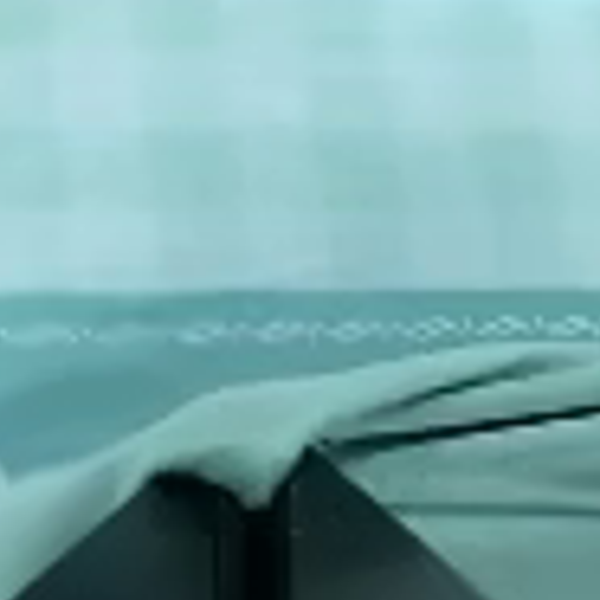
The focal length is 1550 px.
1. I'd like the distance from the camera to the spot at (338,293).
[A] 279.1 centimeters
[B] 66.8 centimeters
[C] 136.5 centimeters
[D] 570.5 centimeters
B
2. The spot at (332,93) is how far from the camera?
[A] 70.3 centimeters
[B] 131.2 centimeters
A
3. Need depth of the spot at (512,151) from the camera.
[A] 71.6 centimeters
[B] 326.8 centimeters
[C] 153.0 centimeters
A
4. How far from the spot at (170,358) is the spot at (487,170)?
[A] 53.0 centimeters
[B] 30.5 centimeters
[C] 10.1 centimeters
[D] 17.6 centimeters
D
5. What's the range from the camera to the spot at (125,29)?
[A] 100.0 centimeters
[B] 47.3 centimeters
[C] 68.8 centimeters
C
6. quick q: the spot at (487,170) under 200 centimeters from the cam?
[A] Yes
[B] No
A
